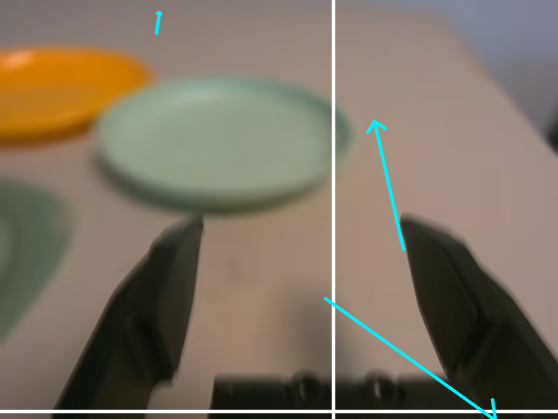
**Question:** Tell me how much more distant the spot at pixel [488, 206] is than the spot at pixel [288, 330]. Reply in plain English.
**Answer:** The depth of the spot at pixel [488, 206] minus the depth of the spot at pixel [288, 330] comes out to 8.2 centimetres.

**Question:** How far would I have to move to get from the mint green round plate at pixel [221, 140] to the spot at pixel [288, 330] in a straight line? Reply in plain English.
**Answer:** A string stretched from the mint green round plate at pixel [221, 140] to the spot at pixel [288, 330] would measure 16.6 centimetres.

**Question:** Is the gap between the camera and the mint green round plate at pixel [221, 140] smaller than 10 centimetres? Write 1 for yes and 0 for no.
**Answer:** 0

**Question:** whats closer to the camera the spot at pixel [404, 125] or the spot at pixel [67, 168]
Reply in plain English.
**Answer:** Measured from the camera, the closer of the spot at pixel [404, 125] and the spot at pixel [67, 168] is the spot at pixel [67, 168].

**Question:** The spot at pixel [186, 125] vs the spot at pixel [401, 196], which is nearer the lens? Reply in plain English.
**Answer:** Out of the spot at pixel [186, 125] and the spot at pixel [401, 196], closest to the camera is the spot at pixel [401, 196].

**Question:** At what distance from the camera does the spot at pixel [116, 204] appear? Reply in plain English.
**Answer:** The spot at pixel [116, 204] sits 20.5 centimetres from the camera.

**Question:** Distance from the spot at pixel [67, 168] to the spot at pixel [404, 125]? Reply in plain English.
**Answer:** The estimated distance from the spot at pixel [67, 168] to the spot at pixel [404, 125] is 27.8 centimetres.

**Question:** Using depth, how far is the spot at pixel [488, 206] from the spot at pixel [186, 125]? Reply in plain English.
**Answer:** Measured in 3D, the distance from the spot at pixel [488, 206] to the spot at pixel [186, 125] is 23.4 centimetres.

